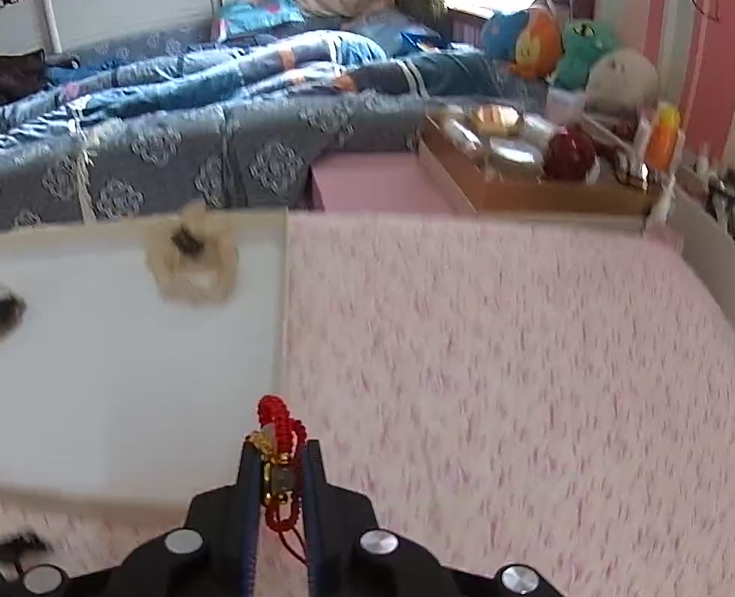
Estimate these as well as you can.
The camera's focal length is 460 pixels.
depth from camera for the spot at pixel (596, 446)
25.2 cm.
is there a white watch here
No.
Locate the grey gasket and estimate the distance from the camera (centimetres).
I can't tell, because I don't see any grey gasket.
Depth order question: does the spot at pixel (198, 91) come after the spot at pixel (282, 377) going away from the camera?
Yes.
